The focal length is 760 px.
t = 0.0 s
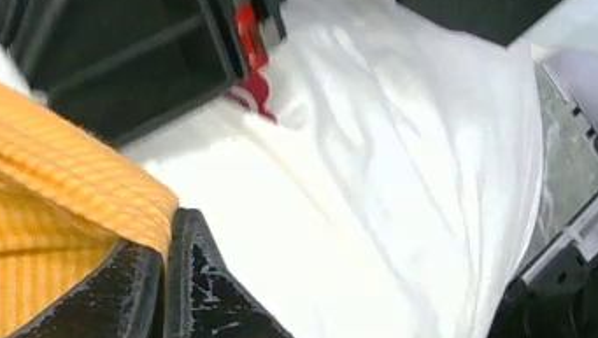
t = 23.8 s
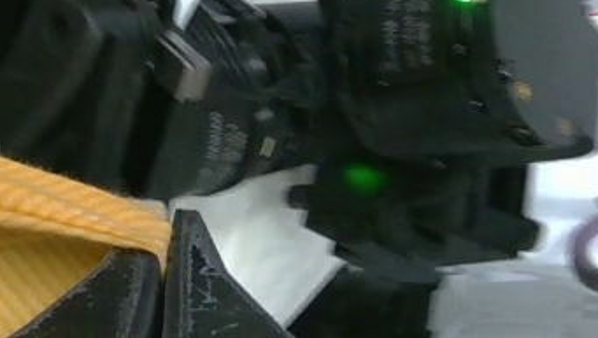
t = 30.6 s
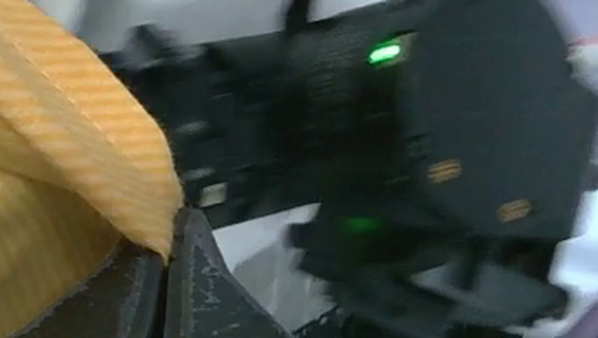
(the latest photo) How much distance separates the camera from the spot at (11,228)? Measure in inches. 5.5 inches.
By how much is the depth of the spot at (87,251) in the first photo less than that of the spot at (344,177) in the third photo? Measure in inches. 1.2 inches.
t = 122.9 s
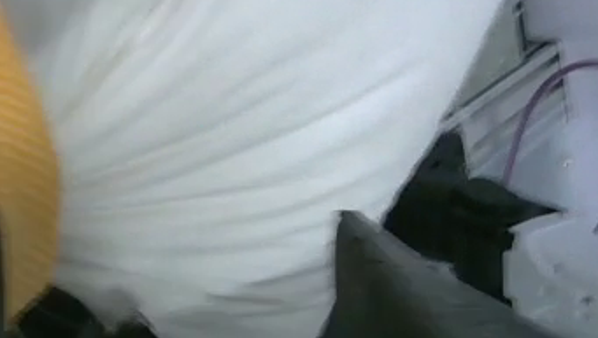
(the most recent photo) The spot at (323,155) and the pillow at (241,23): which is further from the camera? The spot at (323,155).
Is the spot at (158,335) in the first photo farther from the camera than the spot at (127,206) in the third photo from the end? No.
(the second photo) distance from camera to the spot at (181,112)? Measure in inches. 7.2 inches.
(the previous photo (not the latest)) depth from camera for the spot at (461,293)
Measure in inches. 9.3 inches.
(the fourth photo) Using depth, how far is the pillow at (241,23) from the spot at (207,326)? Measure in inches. 5.2 inches.
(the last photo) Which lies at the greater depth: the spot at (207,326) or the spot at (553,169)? The spot at (553,169).
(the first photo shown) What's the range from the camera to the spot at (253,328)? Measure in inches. 3.5 inches.
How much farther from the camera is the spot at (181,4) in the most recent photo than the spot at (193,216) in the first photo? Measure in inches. 4.5 inches.
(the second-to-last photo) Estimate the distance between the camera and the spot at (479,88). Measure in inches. 6.6 inches.
